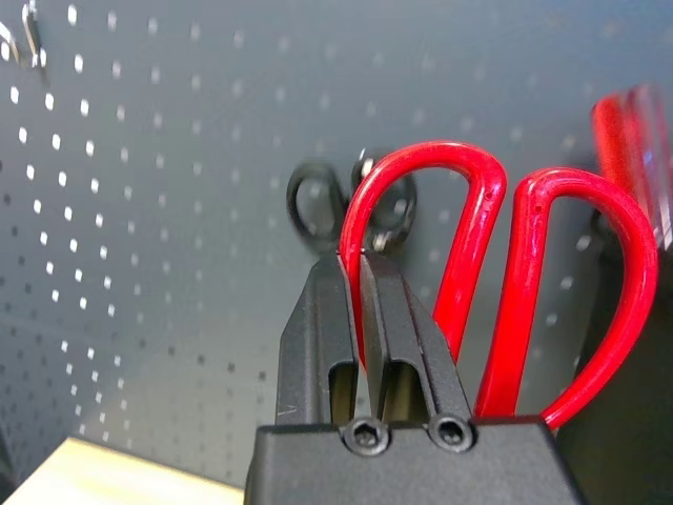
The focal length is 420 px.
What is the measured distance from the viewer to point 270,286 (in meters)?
0.27

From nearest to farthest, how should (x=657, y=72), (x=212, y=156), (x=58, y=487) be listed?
1. (x=657, y=72)
2. (x=212, y=156)
3. (x=58, y=487)

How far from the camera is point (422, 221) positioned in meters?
0.23

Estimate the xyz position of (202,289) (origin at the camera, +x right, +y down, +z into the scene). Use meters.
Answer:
(-0.092, 0.024, 0.284)

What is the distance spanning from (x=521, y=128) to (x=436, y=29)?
6.2 cm

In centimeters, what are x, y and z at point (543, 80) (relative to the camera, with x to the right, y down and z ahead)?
(9.5, -8.0, 18.9)

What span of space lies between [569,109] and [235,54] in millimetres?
169

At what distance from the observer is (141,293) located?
29.8 cm

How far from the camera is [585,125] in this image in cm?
19.3

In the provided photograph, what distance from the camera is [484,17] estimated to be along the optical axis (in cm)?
18.6

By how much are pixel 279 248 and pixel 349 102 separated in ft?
0.32

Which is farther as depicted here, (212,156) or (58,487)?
(58,487)

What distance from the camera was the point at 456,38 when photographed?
192 mm

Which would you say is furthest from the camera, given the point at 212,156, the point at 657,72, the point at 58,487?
the point at 58,487

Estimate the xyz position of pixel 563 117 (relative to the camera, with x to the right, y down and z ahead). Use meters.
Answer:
(0.107, -0.064, 0.193)

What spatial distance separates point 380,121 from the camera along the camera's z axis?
21.5 centimetres

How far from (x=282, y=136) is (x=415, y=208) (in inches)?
3.29

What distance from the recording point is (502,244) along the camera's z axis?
0.22 meters

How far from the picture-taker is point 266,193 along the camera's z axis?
24.5cm

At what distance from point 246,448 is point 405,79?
0.30 meters

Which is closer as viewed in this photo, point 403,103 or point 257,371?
point 403,103

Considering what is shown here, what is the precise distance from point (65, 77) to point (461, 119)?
230 mm

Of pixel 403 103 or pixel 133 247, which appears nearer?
pixel 403 103
